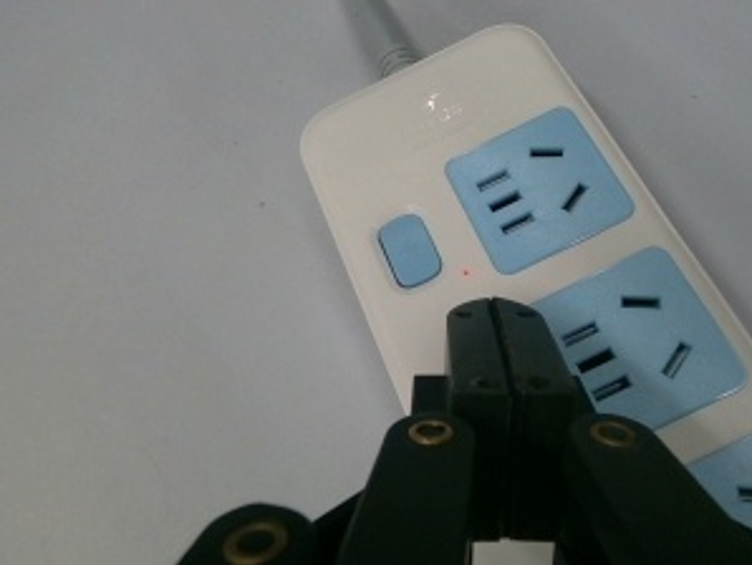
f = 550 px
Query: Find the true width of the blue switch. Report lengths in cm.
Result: ~1.2 centimeters.
